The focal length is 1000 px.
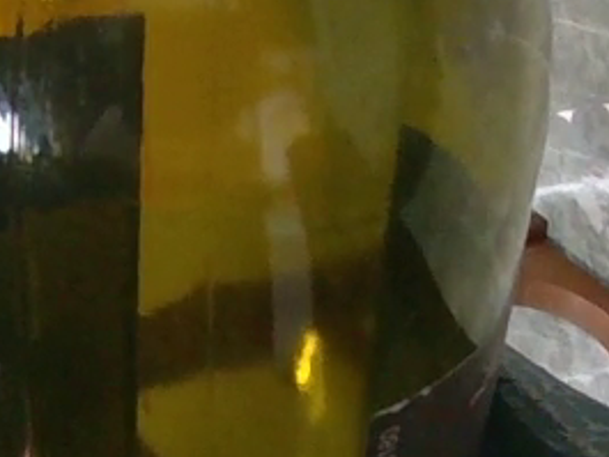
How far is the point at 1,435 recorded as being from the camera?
76 mm

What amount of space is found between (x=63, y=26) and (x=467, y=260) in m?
0.039

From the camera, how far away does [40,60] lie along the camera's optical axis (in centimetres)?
6.5

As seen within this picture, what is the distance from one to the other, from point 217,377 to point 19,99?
2.5cm

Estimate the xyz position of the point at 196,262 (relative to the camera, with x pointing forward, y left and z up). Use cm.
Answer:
(7.1, 0.8, -0.2)

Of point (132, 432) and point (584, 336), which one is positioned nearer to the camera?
point (132, 432)

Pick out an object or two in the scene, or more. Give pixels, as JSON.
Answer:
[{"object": "glass", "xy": [164, 226]}]

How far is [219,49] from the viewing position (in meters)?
0.067

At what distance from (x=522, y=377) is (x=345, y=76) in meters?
0.058

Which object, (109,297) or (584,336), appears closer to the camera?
(109,297)

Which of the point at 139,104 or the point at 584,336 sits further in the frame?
the point at 584,336

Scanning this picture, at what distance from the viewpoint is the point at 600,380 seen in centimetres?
47.8

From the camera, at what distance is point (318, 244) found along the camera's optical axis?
0.240 ft

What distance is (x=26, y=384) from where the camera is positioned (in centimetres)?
7.3

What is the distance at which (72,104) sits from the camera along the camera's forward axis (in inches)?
2.60

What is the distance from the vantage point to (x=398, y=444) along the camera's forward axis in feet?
0.280

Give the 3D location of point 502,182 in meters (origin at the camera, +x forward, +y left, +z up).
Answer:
(0.085, -0.016, 0.004)
